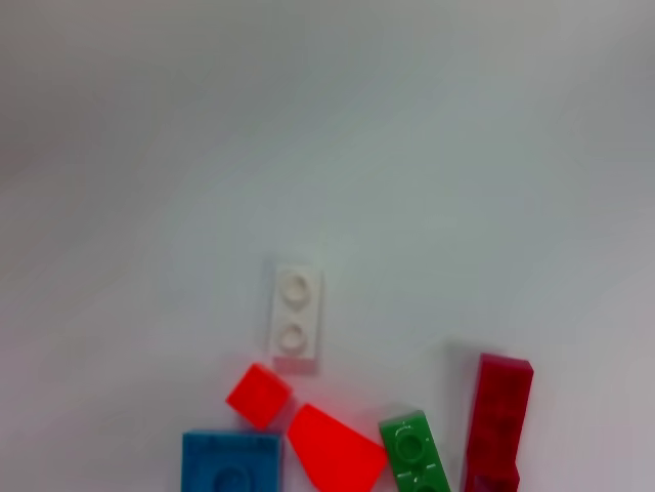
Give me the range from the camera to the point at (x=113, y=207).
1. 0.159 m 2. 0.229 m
2
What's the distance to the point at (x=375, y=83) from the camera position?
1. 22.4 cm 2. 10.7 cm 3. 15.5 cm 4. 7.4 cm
1
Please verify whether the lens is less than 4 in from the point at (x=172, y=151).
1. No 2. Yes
1
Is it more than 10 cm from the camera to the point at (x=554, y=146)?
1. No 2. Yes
2
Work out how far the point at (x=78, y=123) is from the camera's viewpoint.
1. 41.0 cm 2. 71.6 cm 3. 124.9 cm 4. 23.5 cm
4
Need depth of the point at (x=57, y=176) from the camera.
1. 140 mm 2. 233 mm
2
